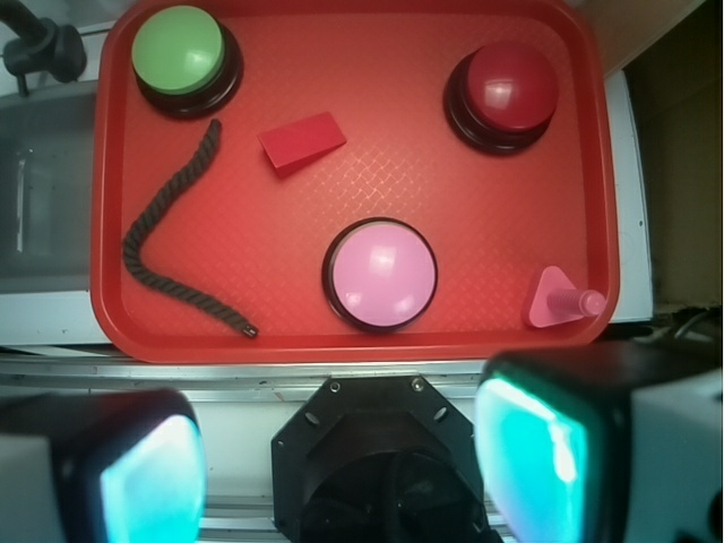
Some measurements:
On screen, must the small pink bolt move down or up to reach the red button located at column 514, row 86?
up
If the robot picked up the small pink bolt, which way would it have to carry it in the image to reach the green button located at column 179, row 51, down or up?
up
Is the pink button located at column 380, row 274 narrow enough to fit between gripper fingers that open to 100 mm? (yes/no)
yes
